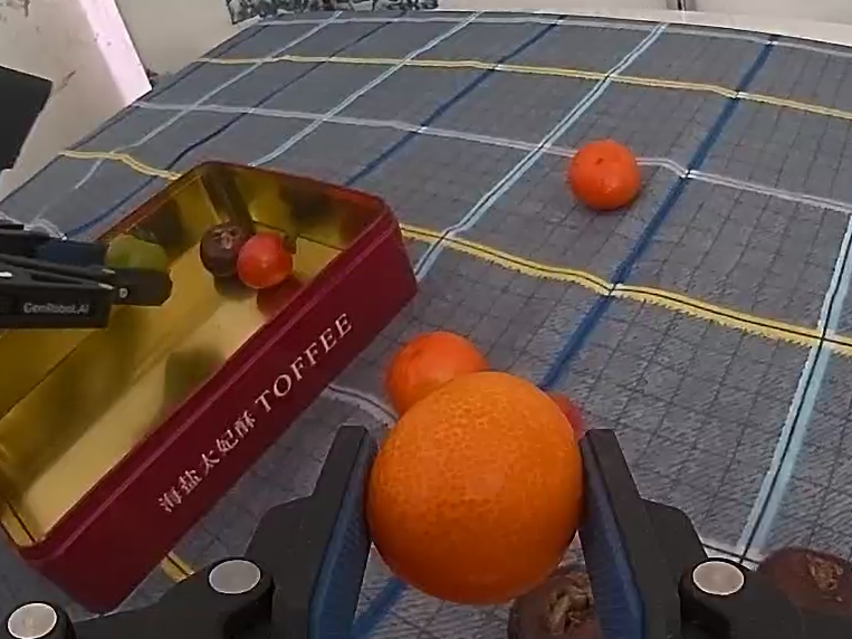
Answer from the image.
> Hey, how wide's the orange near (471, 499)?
3.4cm
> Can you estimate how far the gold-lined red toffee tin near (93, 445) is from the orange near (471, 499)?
29.4cm
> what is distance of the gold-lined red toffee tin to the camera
30.9cm
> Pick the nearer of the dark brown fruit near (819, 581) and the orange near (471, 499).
the orange
